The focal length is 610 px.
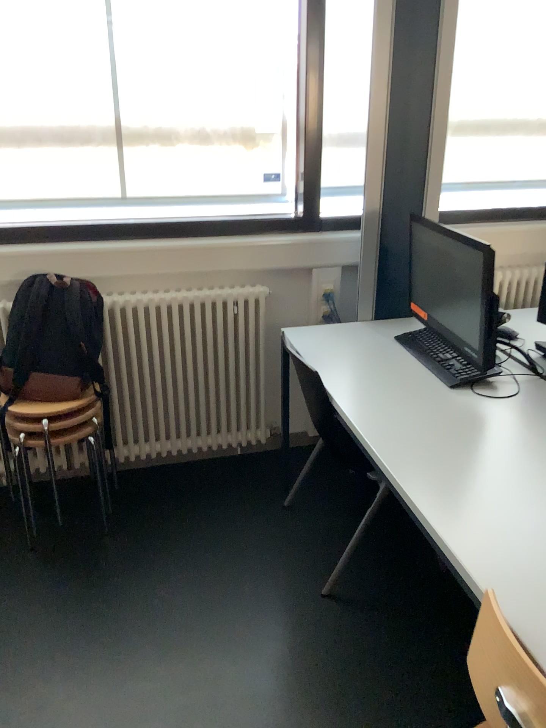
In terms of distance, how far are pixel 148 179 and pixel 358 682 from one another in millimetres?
2037

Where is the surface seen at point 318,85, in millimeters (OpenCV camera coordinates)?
(213, -1234, 2768)

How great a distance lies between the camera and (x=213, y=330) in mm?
2607

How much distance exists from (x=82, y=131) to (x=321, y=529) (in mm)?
1862

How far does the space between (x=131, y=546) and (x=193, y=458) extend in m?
0.59

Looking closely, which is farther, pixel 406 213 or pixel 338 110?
pixel 338 110

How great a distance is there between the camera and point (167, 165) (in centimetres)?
258

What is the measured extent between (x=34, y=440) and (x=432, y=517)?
149 cm

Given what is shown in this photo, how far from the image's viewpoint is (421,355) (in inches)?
84.8

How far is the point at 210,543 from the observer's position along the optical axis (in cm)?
233

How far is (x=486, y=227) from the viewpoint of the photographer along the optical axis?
2814 mm

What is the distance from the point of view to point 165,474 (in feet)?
8.99

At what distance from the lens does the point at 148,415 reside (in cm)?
267

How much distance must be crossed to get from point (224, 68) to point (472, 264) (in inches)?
54.7

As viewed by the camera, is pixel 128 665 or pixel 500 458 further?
pixel 128 665

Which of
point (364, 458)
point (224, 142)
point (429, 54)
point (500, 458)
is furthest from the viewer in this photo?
point (224, 142)

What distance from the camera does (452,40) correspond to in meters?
2.27

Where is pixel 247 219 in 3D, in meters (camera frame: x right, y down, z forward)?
(-0.11, -0.61, 2.70)

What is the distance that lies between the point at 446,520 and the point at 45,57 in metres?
2.22

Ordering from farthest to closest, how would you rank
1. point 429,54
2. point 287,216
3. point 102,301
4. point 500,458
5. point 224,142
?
1. point 287,216
2. point 224,142
3. point 102,301
4. point 429,54
5. point 500,458

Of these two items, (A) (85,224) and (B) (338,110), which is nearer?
(A) (85,224)

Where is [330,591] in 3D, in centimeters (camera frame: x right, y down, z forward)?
(20, 81, 208)

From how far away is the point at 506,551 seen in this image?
1193 mm
